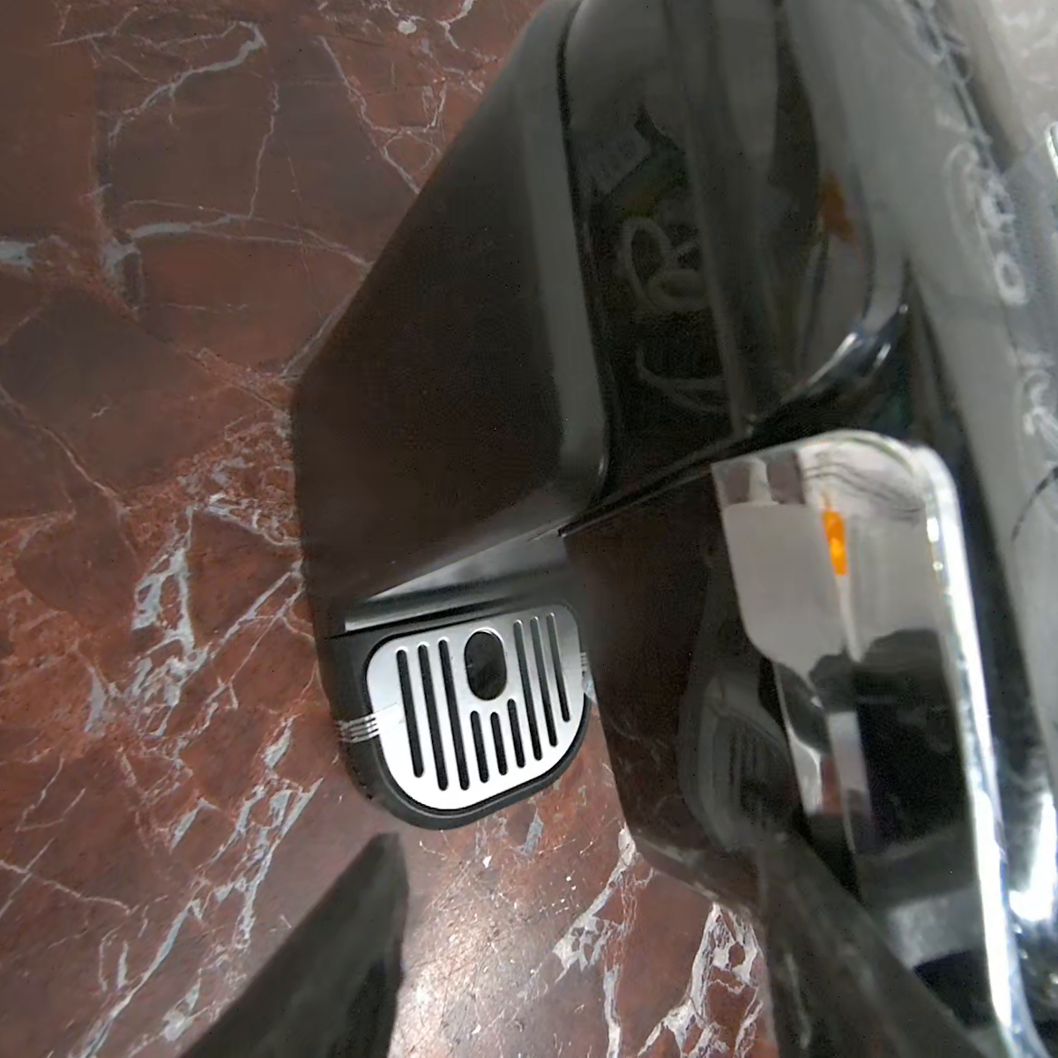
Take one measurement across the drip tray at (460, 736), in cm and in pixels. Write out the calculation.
Physical size ≈ 7.7 cm
Edge pixels: (449, 623), (482, 814)
Apparent size = √((482 − 449)² + (814 − 623)²) = 194 px
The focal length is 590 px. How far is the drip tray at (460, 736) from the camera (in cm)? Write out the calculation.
Depth = focal length × physical size ÷ apparent size = 590 × 7.7 ÷ 194 = 23.4 cm
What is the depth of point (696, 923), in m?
0.334
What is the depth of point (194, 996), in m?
0.204
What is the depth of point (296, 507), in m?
0.249
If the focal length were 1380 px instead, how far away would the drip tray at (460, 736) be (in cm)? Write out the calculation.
Depth = focal length × physical size ÷ apparent size = 1380 × 7.7 ÷ 194 = 54.8 cm
